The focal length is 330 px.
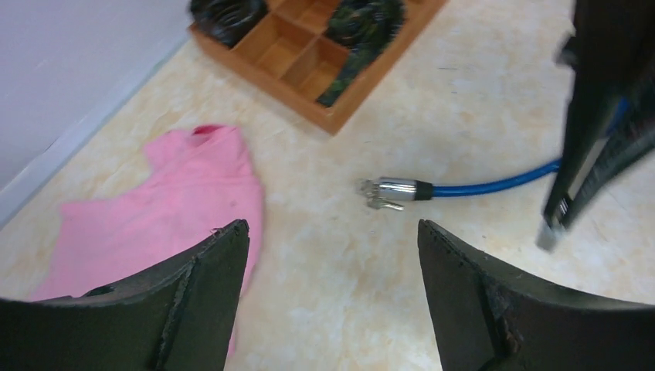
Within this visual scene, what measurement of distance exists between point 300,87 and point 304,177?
0.132m

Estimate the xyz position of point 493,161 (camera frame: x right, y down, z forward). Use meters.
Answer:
(0.190, -0.029, 0.394)

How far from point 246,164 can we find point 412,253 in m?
0.223

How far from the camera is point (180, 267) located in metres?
0.091

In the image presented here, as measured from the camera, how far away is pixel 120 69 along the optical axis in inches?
19.41

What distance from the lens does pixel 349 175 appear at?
0.410 metres

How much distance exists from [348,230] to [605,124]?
0.274m

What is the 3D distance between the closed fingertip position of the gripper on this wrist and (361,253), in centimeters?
23.4

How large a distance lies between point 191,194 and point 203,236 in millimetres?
61

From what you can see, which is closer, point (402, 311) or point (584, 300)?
point (584, 300)

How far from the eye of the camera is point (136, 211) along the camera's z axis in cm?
40.4

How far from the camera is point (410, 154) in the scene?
0.410 metres

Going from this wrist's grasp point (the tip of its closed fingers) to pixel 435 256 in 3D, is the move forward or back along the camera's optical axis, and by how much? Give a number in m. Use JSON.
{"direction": "back", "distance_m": 0.027}

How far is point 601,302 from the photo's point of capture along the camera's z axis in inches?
2.50

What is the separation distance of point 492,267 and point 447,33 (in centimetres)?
46.1

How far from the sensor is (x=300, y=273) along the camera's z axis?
37.4cm

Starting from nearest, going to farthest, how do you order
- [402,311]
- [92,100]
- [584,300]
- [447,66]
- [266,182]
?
[584,300]
[402,311]
[266,182]
[447,66]
[92,100]

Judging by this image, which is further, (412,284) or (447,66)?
(447,66)

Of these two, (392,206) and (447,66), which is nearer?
(392,206)

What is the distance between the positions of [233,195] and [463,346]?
13.19 inches

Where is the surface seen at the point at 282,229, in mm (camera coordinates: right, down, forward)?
(-60, 52, 396)

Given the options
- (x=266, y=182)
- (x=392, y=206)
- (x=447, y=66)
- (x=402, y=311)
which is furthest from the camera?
(x=447, y=66)

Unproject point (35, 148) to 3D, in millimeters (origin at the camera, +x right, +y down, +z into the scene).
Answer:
(-413, -51, 459)

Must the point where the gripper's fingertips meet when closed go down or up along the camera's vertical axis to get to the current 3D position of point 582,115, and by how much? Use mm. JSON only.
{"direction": "up", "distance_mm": 51}

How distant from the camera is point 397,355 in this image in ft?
1.097

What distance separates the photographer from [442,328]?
113mm

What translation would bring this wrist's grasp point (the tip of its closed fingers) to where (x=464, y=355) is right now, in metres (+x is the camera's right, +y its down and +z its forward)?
(0.038, 0.029, -0.054)
